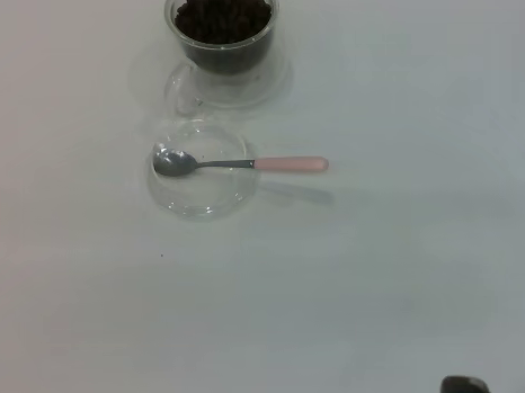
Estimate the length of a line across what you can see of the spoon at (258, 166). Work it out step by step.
Actual size ≈ 13.4 cm
Endpoints: (153, 161), (323, 170)
Size in the image = √((323 - 153)² + (170 - 161)²) = 170 px
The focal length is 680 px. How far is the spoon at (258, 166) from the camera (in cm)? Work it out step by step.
Distance = focal length · actual size / size in the image = 680 · 13.4 / 170 = 53.6 cm
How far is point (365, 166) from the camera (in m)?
0.552
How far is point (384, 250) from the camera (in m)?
0.516
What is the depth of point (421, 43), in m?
0.617
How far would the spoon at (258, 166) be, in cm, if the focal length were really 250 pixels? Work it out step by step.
Distance = focal length · actual size / size in the image = 250 · 13.4 / 170 = 19.7 cm
